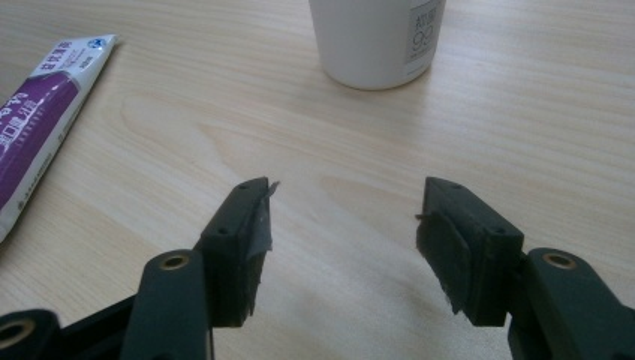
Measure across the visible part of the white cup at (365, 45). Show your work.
Physical size ≈ 6.4 cm
Opposite edges: (318, 45), (436, 45)
Apparent size = 436 - 318 = 118 px
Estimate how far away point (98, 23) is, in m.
0.295
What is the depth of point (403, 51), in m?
0.165
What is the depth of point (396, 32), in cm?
15.5
